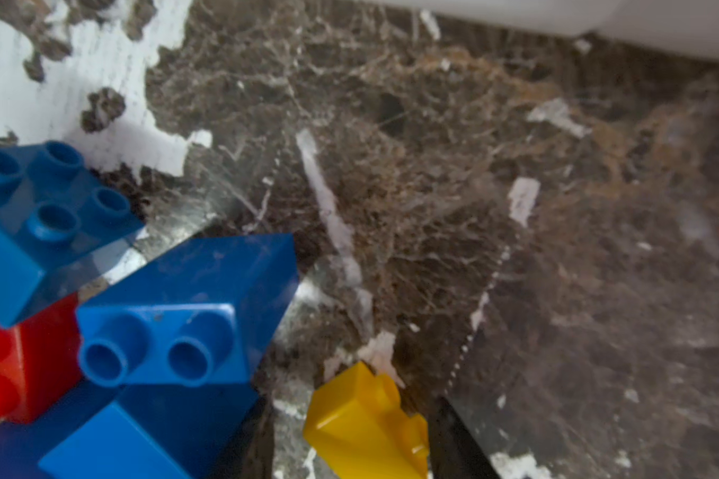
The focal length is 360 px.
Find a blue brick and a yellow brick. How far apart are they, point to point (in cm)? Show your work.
Blue brick: at (134, 462), depth ≈ 8.3 cm
Yellow brick: at (360, 432), depth ≈ 9.4 cm
Offset across the image ≈ 5.3 cm
Depth offset = 9.4 - 8.3 = 1.1 cm
Straight-line distance = √(offset across the image² + depth offset²) = √(5.3² + 1.1²) = 5.4 cm
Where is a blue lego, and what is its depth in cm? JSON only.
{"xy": [7, 218], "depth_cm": 7.4}
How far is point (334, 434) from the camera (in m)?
0.095
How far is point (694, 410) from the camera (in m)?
0.099
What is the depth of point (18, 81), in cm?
9.7
